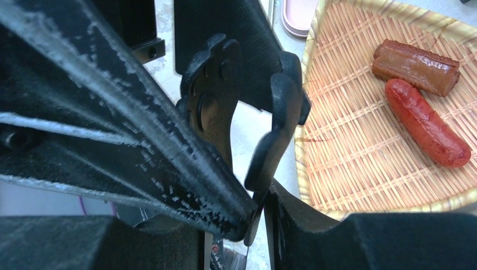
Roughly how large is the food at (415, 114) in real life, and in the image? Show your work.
Real span: about 9.3 cm
Opposite edges: (386, 83), (462, 165)
Span in the image = sqrt((462 - 386)^2 + (165 - 83)^2) = 112 px
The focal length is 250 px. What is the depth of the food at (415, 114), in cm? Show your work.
Depth = focal length * real span / span in the image = 250 * 9.3 / 112 = 20.8 cm
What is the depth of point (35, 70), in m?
0.066
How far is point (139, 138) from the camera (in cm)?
6.7
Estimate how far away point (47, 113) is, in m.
0.071
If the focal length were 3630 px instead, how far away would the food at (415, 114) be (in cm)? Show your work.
Depth = focal length * real span / span in the image = 3630 * 9.3 / 112 = 301.4 cm
